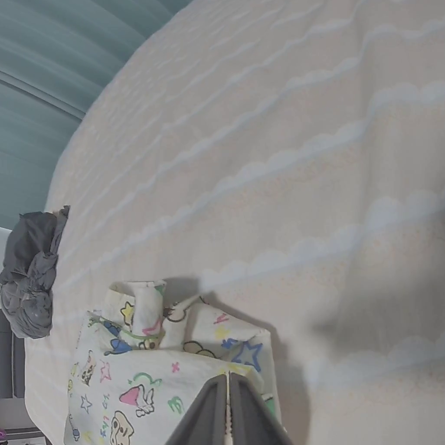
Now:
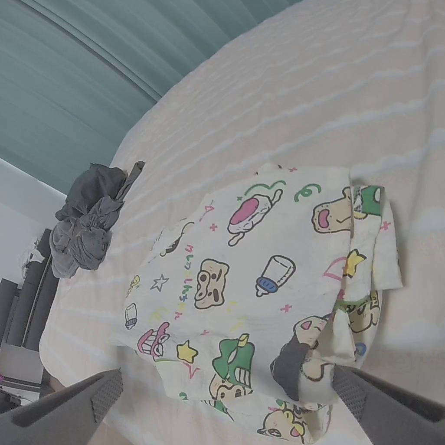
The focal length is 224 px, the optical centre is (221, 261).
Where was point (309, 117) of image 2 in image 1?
[207, 165]
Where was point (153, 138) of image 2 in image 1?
[76, 172]
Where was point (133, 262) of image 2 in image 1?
[73, 339]
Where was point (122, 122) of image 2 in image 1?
[53, 147]
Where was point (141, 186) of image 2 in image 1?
[68, 239]
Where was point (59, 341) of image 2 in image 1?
[38, 406]
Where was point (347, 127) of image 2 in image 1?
[251, 184]
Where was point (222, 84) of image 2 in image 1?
[130, 103]
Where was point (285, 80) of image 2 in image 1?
[185, 99]
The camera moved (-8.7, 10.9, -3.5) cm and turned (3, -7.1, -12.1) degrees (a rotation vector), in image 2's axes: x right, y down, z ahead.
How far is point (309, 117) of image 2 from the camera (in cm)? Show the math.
Same point in image 1: (207, 165)
Lens distortion: too large to triangulate
Depth by eye ≈ 26.2 cm
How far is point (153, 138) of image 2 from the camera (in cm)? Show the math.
Same point in image 1: (76, 172)
Lens distortion: too large to triangulate
Depth by eye ≈ 77.1 cm
